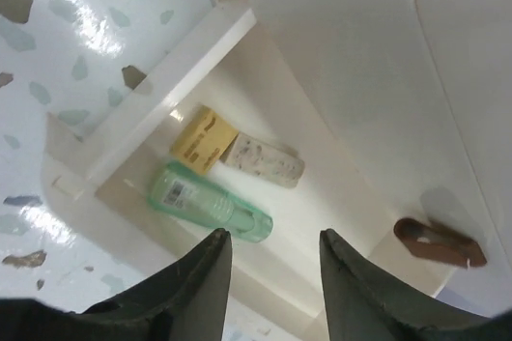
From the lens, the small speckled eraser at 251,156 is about 22.4 cm away.
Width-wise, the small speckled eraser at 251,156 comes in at 2.0 cm.
